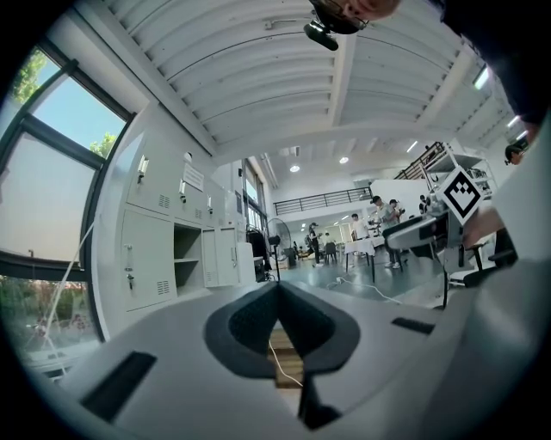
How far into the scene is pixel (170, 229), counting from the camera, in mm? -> 601 mm
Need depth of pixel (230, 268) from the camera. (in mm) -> 846 mm
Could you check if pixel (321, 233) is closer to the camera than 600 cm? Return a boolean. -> true
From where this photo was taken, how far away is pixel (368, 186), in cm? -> 561.3 cm
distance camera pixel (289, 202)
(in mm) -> 5995 mm
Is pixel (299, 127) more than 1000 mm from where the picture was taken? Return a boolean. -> true
